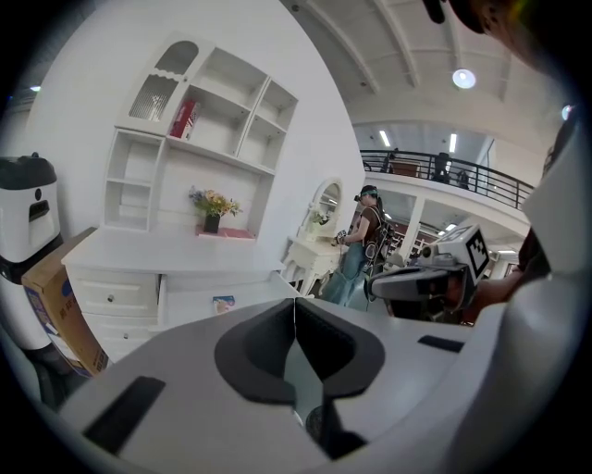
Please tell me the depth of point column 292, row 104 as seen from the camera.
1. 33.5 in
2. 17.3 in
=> 1
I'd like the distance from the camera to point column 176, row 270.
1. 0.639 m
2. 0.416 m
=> 2
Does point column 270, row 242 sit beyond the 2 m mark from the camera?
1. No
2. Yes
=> 1
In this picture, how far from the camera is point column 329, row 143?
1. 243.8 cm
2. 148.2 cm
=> 2
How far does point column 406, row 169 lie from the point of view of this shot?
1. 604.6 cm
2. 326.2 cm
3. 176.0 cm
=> 2
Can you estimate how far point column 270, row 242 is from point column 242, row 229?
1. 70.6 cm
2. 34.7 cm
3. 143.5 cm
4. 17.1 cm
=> 2
